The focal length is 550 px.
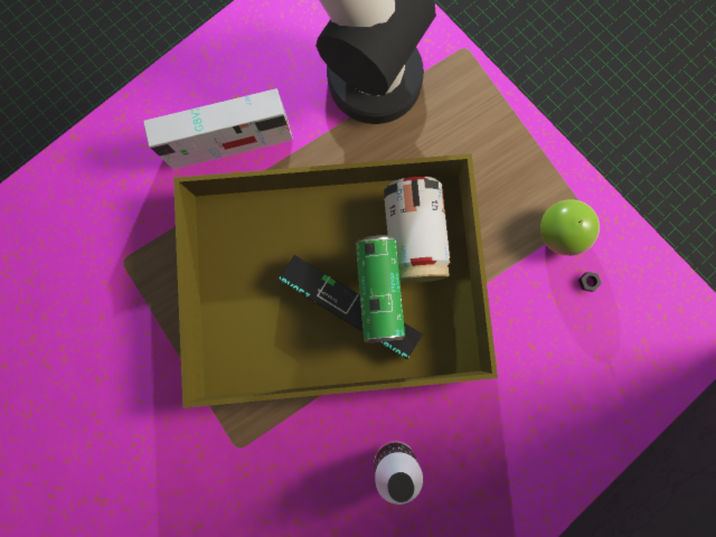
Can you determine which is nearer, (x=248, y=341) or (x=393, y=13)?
(x=393, y=13)

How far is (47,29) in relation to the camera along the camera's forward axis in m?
1.686

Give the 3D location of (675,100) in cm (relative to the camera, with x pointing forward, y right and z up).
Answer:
(162.4, 95.4, 50.6)

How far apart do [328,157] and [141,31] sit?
46.49 inches

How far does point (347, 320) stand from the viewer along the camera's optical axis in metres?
0.747

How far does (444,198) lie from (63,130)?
1323mm

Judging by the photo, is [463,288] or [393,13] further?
[463,288]

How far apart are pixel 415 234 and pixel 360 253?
77mm

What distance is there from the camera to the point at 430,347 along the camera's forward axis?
778 mm

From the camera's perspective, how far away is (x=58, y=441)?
0.773 meters

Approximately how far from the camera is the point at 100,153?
82.9cm

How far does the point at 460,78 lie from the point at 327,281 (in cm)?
37.4

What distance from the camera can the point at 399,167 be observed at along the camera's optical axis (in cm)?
75.4

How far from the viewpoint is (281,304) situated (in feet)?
2.591

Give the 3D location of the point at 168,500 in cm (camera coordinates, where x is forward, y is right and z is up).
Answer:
(75.9, -25.7, -31.5)

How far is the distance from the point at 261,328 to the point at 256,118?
28.8 cm

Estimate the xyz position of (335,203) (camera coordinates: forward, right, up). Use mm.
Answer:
(809, -33, 96)

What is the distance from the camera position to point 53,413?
0.778 m

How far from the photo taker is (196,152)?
2.574 feet

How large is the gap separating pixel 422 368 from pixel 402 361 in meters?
0.030

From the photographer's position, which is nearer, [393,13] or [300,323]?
[393,13]
